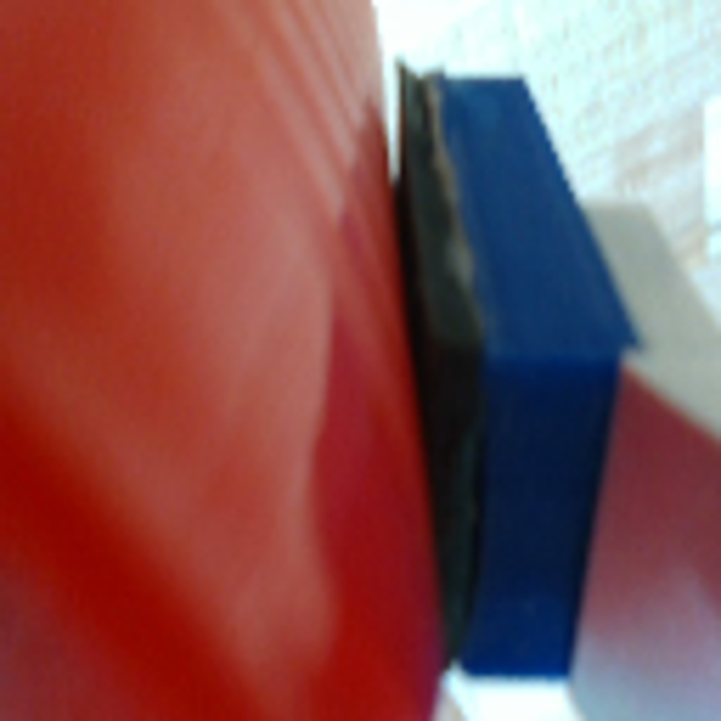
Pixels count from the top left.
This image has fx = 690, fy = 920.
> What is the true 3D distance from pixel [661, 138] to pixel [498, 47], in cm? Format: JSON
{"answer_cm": 4.6}
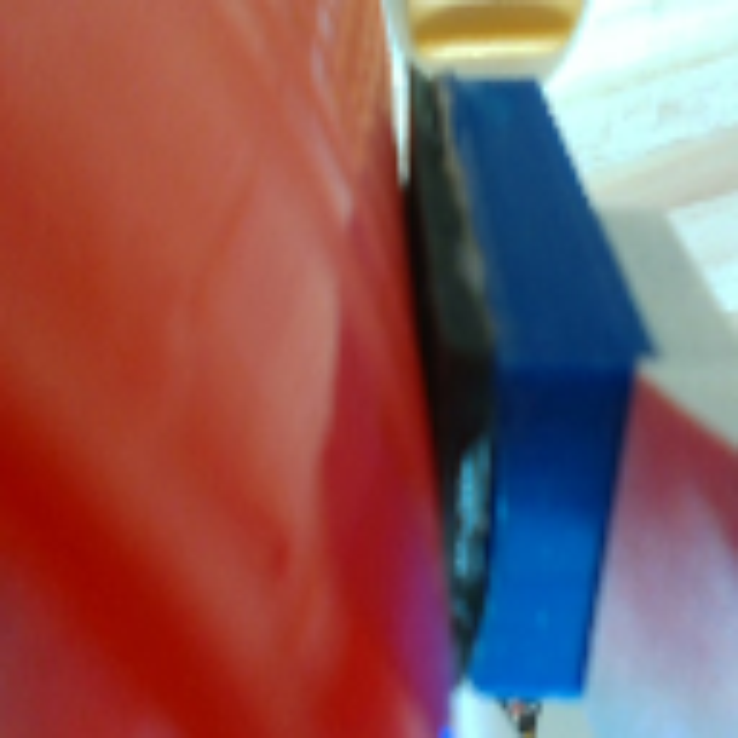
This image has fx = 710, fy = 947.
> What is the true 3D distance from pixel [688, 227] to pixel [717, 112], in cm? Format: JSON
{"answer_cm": 5.6}
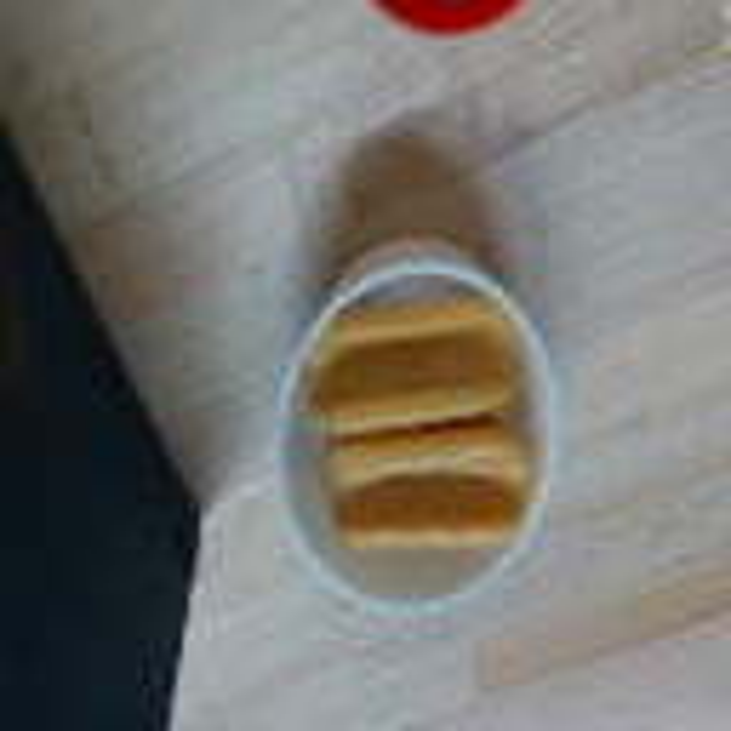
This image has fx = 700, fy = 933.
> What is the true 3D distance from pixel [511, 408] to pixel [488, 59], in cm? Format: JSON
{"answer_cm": 9.8}
